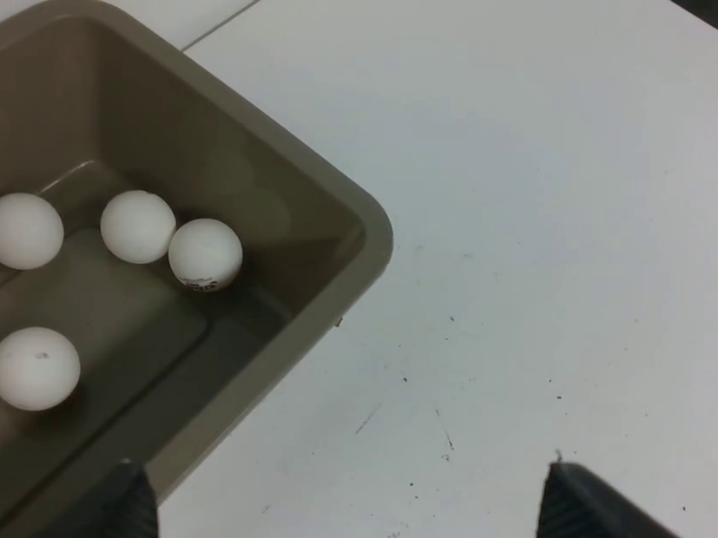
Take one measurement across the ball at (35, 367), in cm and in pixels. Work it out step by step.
Actual size ≈ 4.0 cm
Endpoints: (35, 327), (35, 410)
Size in the image = 410 − 327 = 83 px
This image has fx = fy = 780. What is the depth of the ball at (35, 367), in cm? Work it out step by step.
Distance from the camera = focal length × actual size / size in the image = 780 × 4.0 / 83 = 37.6 cm
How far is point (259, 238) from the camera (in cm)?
43.6
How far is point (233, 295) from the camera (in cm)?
45.3
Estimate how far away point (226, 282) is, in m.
0.435
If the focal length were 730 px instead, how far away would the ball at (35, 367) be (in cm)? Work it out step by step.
Distance from the camera = focal length × actual size / size in the image = 730 × 4.0 / 83 = 35.2 cm
